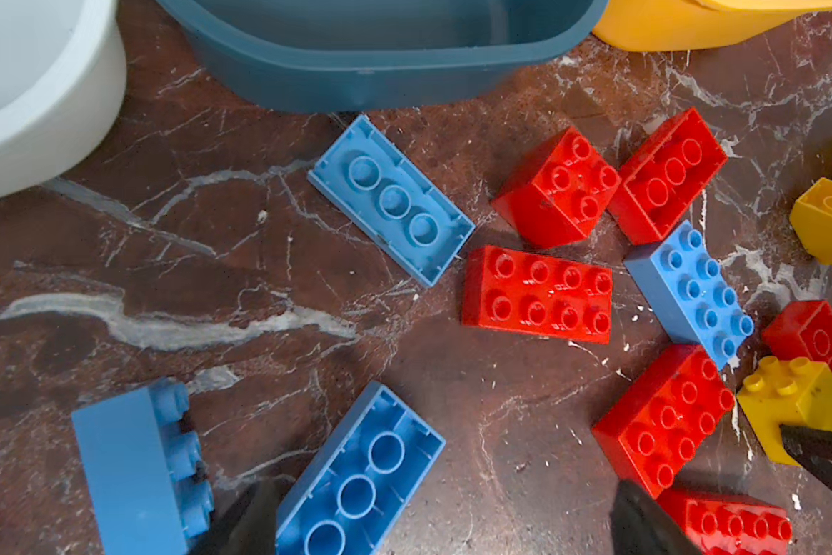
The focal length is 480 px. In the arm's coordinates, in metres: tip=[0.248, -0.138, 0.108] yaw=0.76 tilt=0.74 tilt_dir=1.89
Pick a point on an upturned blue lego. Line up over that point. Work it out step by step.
Upturned blue lego: pixel (353, 493)
Spot straight below the gripper: (355, 437)
Gap right in the image: about 0.000 m
Gap up in the image: about -0.018 m
Image right, in the arm's axes = (cos(yaw), sin(yaw)) = (cos(0.76), sin(0.76)) = (0.725, 0.689)
Image up, in the arm's axes = (-sin(yaw), cos(yaw)) = (-0.689, 0.725)
Move = gap right * image right + gap up * image up = 0.000 * (0.725, 0.689) + (-0.018) * (-0.689, 0.725) = (0.012, -0.013) m
New position = tip + move = (0.248, -0.138) + (0.012, -0.013) = (0.260, -0.151) m
Distance to move = sqrt(0.012^2 + (-0.013)^2) = 0.018 m
Lined up before the move (within 0.02 m)? 0.018 < 0.02, so yes
